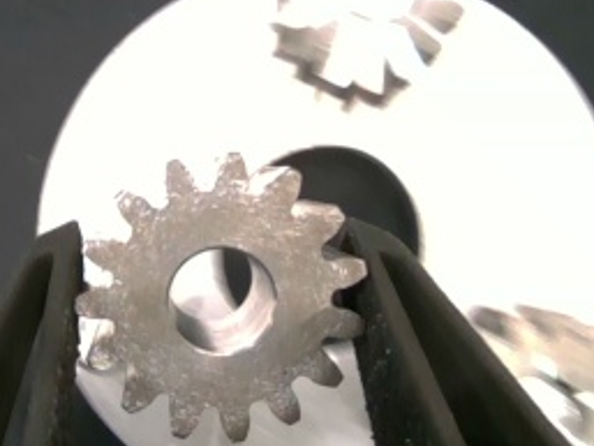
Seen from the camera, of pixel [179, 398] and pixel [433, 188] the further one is pixel [433, 188].
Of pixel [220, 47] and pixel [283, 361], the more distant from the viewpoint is pixel [220, 47].
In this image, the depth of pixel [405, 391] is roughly 9.3 cm.
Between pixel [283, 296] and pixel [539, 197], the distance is 10.5 cm.
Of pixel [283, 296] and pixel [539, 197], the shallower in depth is pixel [283, 296].
